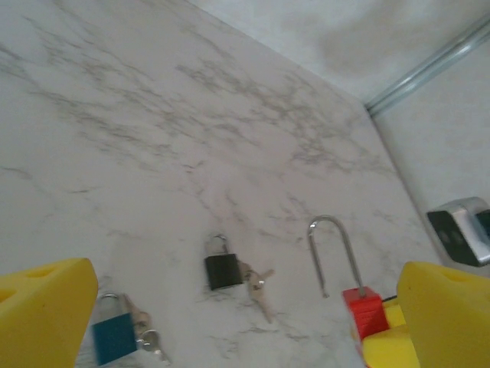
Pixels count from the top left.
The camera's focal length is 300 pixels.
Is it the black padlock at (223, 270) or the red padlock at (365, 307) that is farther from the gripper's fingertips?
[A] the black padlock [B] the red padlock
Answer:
A
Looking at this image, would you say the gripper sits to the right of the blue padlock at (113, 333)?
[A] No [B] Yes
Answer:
B
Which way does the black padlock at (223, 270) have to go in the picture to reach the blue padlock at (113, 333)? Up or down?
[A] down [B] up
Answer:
A
